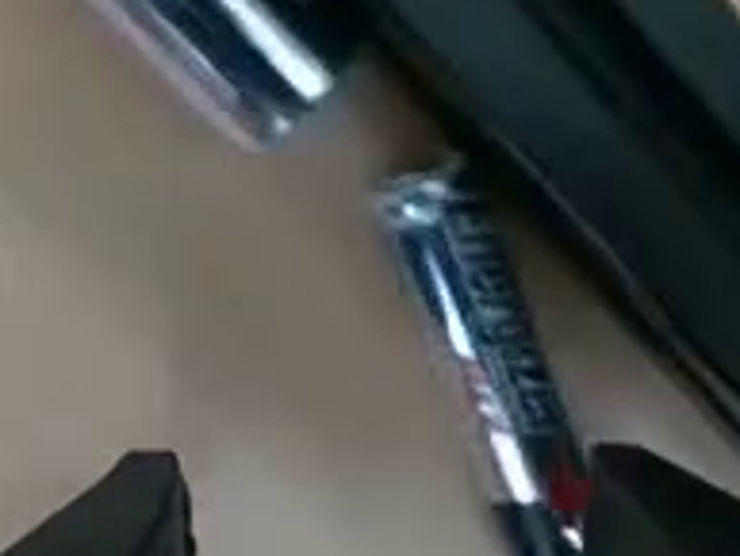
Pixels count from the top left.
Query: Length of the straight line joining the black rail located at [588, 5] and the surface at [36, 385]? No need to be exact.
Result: 6 centimeters
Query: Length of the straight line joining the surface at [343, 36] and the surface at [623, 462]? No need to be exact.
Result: 4 centimeters
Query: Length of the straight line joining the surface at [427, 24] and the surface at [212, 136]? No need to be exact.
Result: 2 centimeters
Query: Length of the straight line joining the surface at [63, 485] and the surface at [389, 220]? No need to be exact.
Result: 4 centimeters
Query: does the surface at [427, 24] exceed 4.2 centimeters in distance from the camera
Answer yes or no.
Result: Yes
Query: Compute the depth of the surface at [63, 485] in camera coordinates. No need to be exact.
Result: 11 centimeters
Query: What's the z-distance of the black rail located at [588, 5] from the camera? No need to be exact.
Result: 10 centimeters
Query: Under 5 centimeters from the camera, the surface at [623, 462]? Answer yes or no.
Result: No
